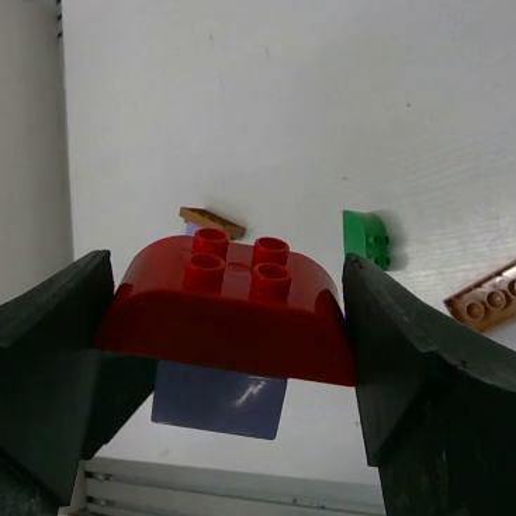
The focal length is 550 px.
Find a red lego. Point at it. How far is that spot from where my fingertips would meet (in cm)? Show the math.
Where the fingertips would meet: at (226, 269), depth: about 14.9 cm
Red lego: at (203, 300), depth: about 12.0 cm
Forward = object depth - fingertip depth = 12.0 - 14.9 = -2.9 cm
Right of the fingertips: about -0.4 cm
Down from the fingertips: about 0.3 cm
Distance = sqrt(forward^2 + right^2 + down^2) = sqrt((-2.9)^2 + (-0.4)^2 + 0.3^2) = 2.9 cm
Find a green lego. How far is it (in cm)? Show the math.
Position in the image: (366, 238)
Edges: (343, 240), (387, 240)
Apparent size = 387 - 343 = 44 px
Physical size: about 3.4 cm
Depth = focal length * physical size / apparent size = 550 * 3.4 / 44 = 42.5 cm
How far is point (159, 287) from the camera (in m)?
0.121
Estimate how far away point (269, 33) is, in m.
0.532
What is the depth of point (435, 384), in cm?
7.6
